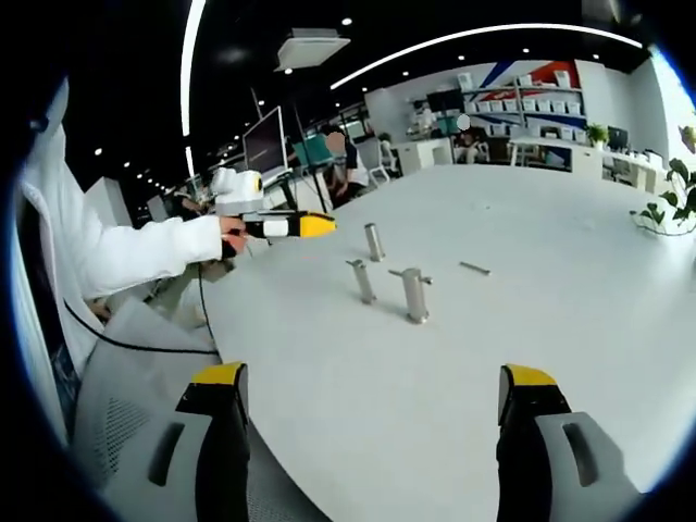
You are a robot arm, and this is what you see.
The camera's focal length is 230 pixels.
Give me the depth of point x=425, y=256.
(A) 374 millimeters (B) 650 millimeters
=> (A) 374 millimeters
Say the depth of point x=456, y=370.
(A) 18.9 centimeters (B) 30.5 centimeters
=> (A) 18.9 centimeters
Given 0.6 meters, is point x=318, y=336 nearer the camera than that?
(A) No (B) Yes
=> (B) Yes
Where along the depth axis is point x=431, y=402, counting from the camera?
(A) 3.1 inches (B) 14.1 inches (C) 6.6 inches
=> (C) 6.6 inches
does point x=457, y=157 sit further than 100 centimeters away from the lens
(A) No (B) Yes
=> (B) Yes
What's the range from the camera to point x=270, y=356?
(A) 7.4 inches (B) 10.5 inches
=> (B) 10.5 inches
